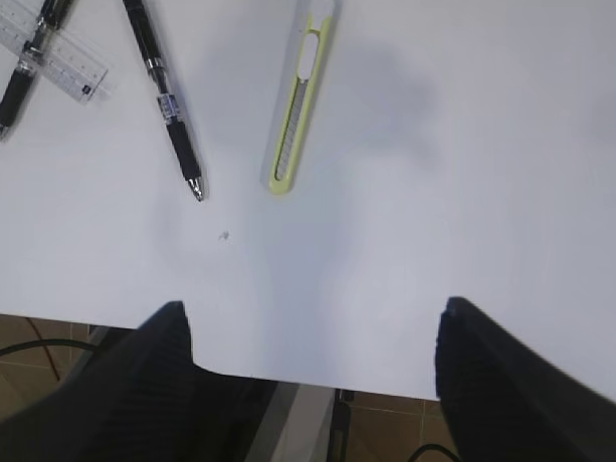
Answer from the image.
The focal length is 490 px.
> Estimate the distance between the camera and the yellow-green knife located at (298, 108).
31.2 centimeters.
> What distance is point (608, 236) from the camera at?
30.4 centimeters.
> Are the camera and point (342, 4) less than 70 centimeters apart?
Yes.
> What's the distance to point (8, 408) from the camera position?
140.8 centimeters.
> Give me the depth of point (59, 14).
32.5 centimeters.
